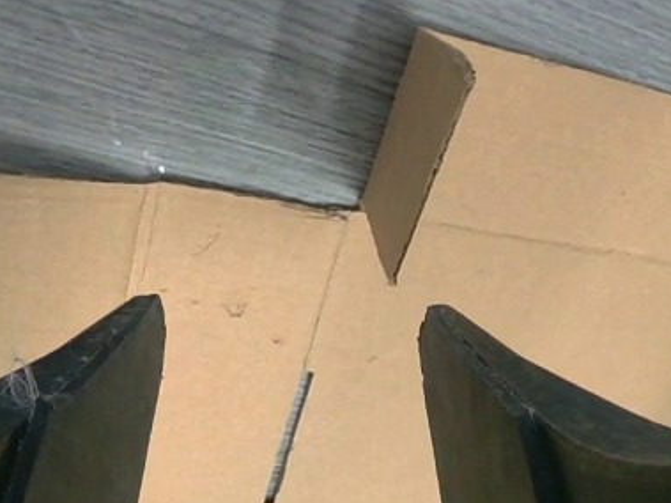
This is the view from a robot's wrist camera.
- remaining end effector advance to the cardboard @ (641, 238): 7.6 cm
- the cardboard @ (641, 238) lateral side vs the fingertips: right
